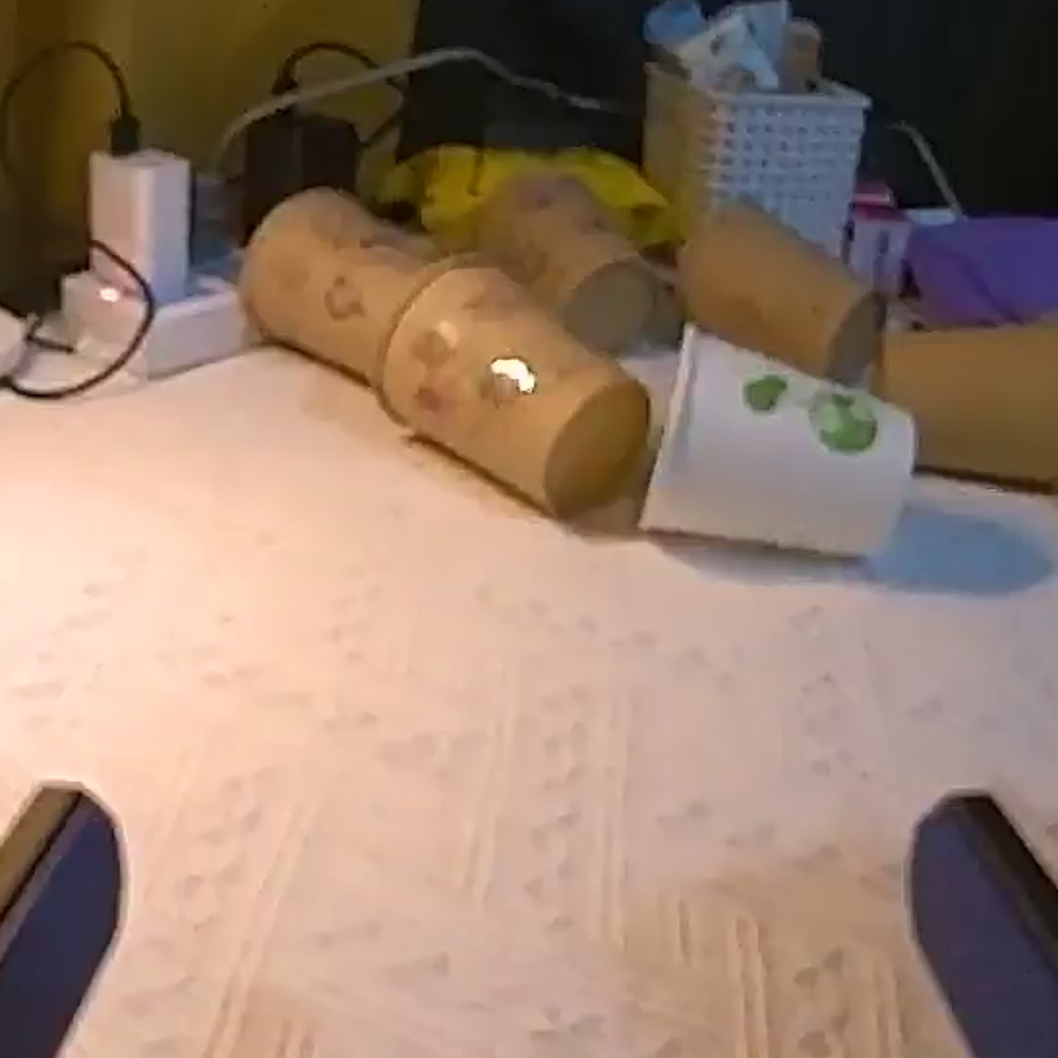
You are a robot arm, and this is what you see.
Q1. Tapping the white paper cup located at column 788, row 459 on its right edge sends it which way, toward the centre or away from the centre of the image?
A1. toward the centre

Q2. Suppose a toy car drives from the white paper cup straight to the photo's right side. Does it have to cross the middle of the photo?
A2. no

